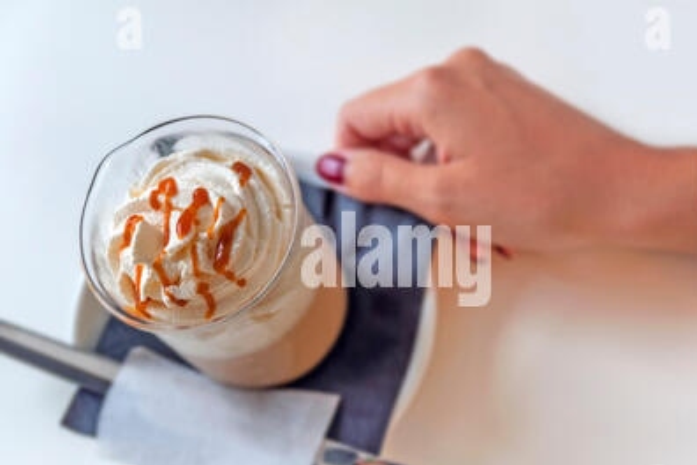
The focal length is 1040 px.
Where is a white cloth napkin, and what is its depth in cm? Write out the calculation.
Pixel: (213, 428)
Opposite edges: (104, 405), (315, 451)
Apparent span = sqrt((315 - 104)^2 + (451 - 405)^2) = 216 px
Actual span: about 8.4 cm
Depth = focal length * actual span / apparent span = 1040 * 8.4 / 216 = 40.4 cm
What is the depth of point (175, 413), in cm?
40.5
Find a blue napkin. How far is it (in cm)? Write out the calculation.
Pixel: (354, 351)
Opposite edges: (62, 421), (418, 309)
Apparent span = sqrt((418 - 62)^2 + (421 - 309)^2) = 373 px
Actual span: about 14.9 cm
Depth = focal length * actual span / apparent span = 1040 * 14.9 / 373 = 41.5 cm
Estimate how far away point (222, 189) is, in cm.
34.7
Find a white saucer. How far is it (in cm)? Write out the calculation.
Pixel: (409, 386)
Opposite edges: (74, 344), (430, 351)
Apparent span = sqrt((430 - 74)^2 + (351 - 344)^2) = 356 px
Actual span: about 14.3 cm
Depth = focal length * actual span / apparent span = 1040 * 14.3 / 356 = 41.8 cm
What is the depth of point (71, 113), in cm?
47.1
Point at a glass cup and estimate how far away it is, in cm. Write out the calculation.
Pixel: (252, 321)
Opposite edges: (111, 152), (308, 367)
Apparent span = sqrt((308 - 111)^2 + (367 - 152)^2) = 292 px
Actual span: about 10.3 cm
Depth = focal length * actual span / apparent span = 1040 * 10.3 / 292 = 36.7 cm
